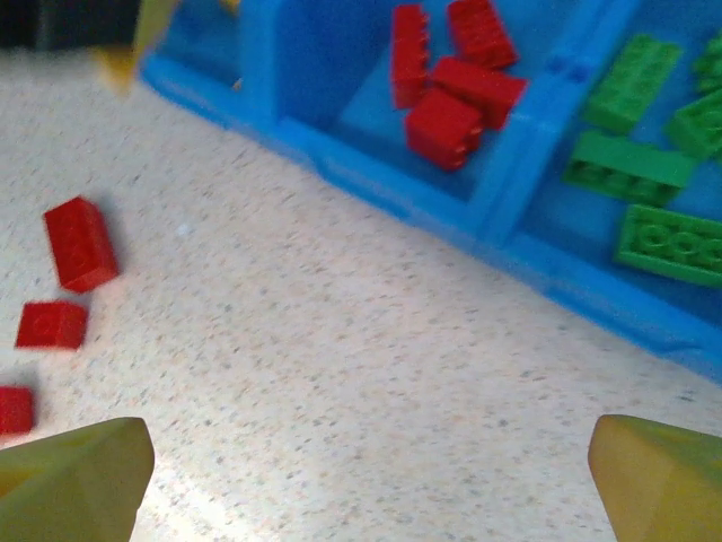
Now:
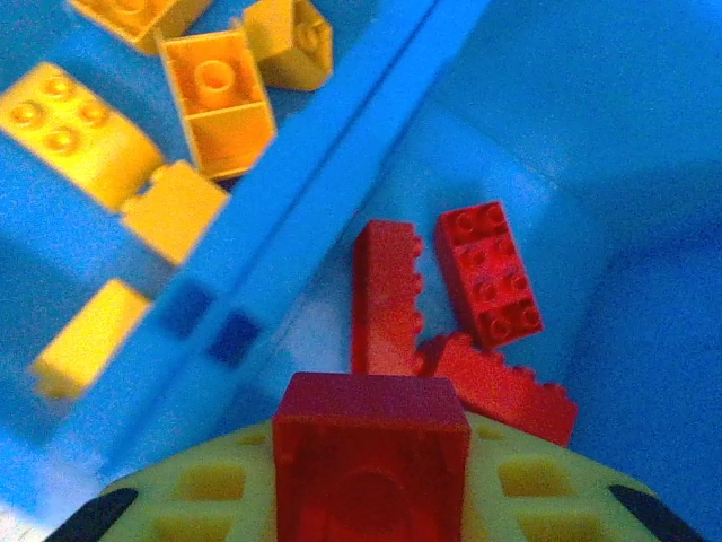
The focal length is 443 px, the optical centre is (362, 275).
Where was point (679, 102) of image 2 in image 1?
out of view
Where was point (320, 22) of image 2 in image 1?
out of view
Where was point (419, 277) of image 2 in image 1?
[426, 25]
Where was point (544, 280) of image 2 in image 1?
[533, 41]
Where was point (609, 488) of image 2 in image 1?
on the gripper
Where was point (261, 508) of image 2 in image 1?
on the gripper
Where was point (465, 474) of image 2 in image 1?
on the gripper
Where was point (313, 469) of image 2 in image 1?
on the gripper
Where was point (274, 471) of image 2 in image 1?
on the gripper
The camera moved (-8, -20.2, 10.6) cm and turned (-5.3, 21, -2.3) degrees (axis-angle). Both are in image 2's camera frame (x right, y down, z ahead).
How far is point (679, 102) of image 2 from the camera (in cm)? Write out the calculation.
In image 1: out of view, so can't triangulate
Depth ≈ 15.7 cm
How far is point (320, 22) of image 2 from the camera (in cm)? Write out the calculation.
In image 1: out of view, so can't triangulate
Depth ≈ 20.6 cm
